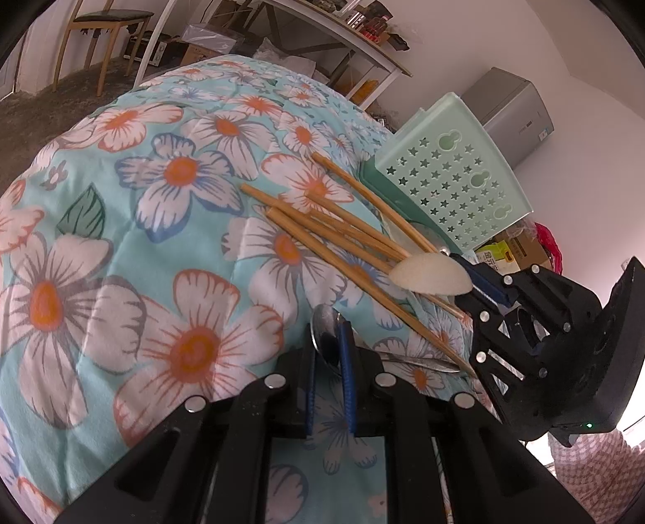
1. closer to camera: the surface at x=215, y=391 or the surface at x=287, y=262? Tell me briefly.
The nearer one is the surface at x=215, y=391.
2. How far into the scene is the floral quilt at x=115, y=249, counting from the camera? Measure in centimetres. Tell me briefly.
That's 7.4cm.
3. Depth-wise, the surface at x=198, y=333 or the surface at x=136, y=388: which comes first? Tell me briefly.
That would be the surface at x=136, y=388.
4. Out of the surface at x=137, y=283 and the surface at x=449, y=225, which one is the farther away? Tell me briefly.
The surface at x=449, y=225 is further away.
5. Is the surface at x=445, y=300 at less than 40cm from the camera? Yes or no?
Yes.
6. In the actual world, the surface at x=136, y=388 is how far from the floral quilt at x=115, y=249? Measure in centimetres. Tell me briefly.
Estimated: 5.2cm.
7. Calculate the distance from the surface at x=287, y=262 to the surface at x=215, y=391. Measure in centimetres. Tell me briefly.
Just about 7.0cm.
